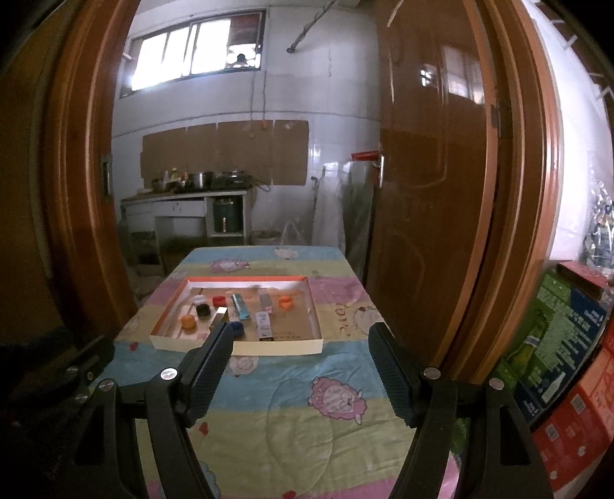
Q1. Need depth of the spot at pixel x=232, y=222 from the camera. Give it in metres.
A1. 1.926 m

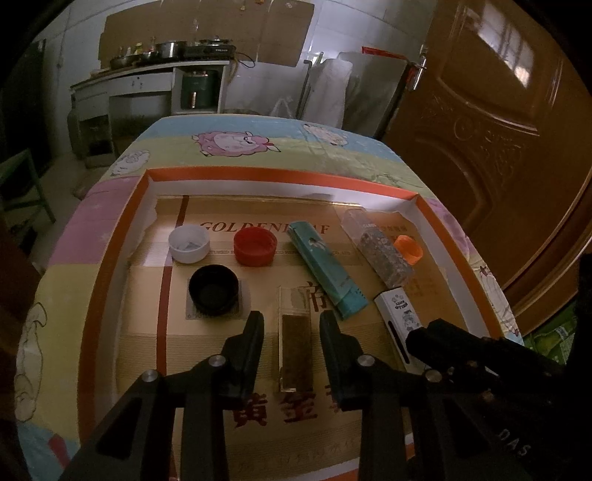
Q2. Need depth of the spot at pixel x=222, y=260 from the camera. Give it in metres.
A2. 0.154 m

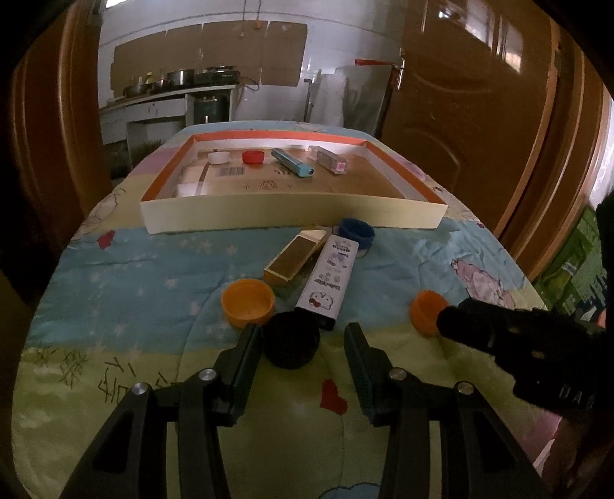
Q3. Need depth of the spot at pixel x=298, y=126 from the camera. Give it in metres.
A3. 0.537 m

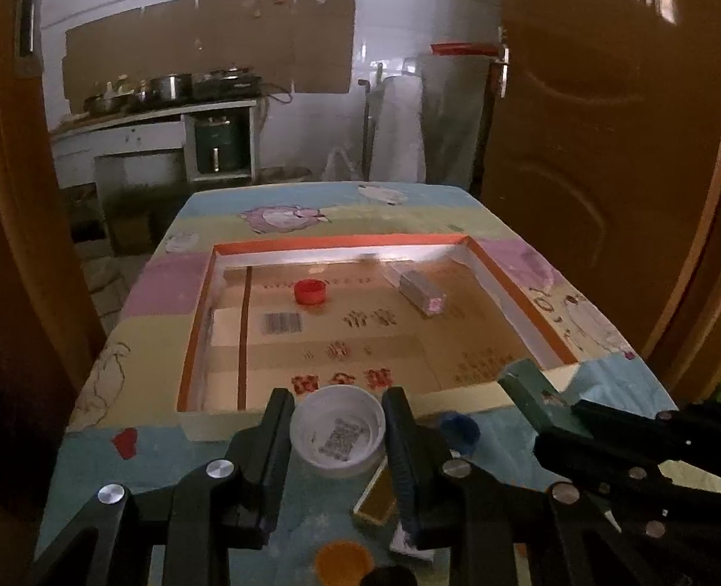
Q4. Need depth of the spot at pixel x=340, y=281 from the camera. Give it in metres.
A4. 0.383 m

